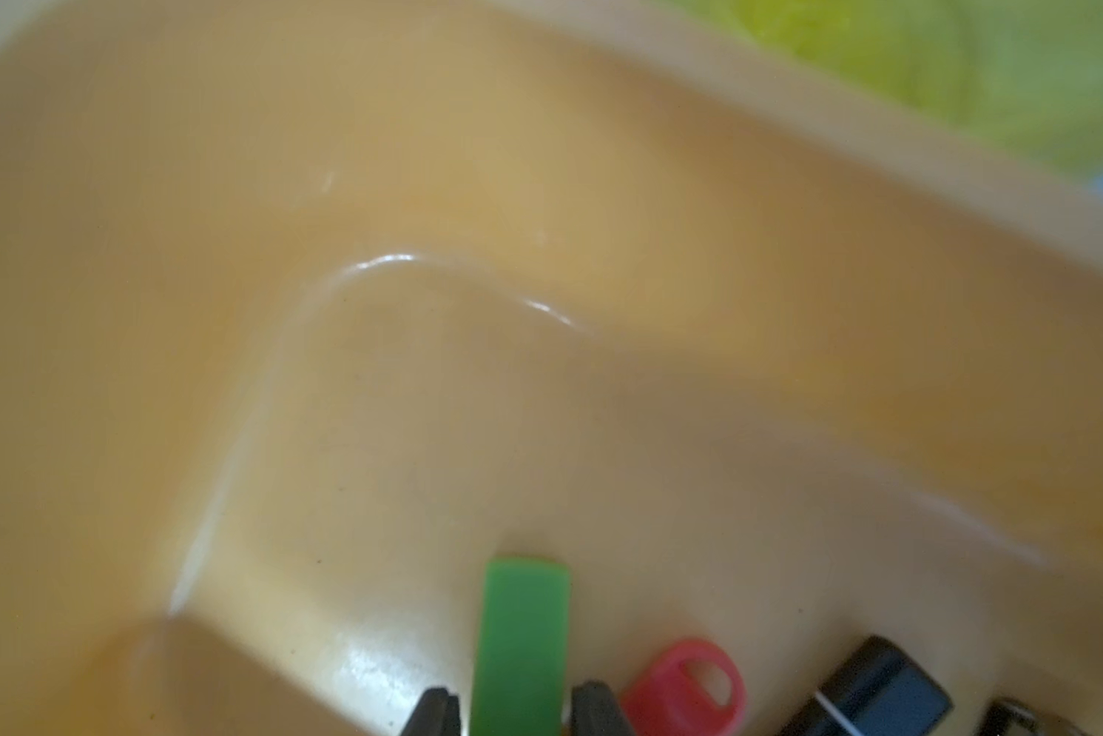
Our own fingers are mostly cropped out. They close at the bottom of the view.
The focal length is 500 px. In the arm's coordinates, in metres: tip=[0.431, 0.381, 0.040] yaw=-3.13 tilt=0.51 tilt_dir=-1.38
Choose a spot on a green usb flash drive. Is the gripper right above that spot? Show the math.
Green usb flash drive: at (516, 686)
Going straight down, the gripper lands at: (515, 714)
Offset right in the image ≈ 0.000 m
Offset up in the image ≈ 0.006 m
Image right, in the arm's axes = (cos(yaw), sin(yaw)) = (cos(-3.13), sin(-3.13)) = (-1.000, -0.012)
Image up, in the arm's axes = (-sin(yaw), cos(yaw)) = (0.012, -1.000)
Move = offset right × image right + offset up × image up = 0.000 × (-1.000, -0.012) + 0.006 × (0.012, -1.000) = (0.000, -0.006) m
Goal = tip + move = (0.431, 0.381) + (0.000, -0.006) = (0.431, 0.375) m
Length of the move = √(0.000² + (-0.006)²) = 0.006 m
Lined up (within 0.02 m)? 0.006 < 0.02, so yes
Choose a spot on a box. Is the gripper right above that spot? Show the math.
Box: at (41, 225)
Going straight down, the gripper lands at: (515, 714)
Offset right in the image ≈ -0.069 m
Offset up in the image ≈ 0.078 m
Image right, in the arm's axes = (cos(yaw), sin(yaw)) = (cos(-3.13), sin(-3.13)) = (-1.000, -0.012)
Image up, in the arm's axes = (-sin(yaw), cos(yaw)) = (0.012, -1.000)
Move = offset right × image right + offset up × image up = -0.069 × (-1.000, -0.012) + 0.078 × (0.012, -1.000) = (0.070, -0.077) m
Goal = tip + move = (0.431, 0.381) + (0.070, -0.077) = (0.501, 0.304) m
Length of the move = √(0.070² + (-0.077)²) = 0.104 m
Lined up (within 0.02 m)? 0.104 ≥ 0.02, so no
